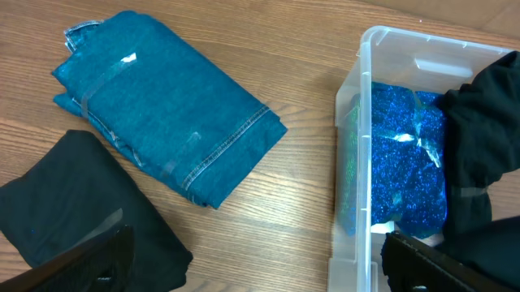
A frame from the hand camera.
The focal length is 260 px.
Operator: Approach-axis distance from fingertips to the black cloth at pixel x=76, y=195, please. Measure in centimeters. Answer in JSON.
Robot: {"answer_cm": 19.2}
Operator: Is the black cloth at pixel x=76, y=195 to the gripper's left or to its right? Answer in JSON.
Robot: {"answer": "left"}
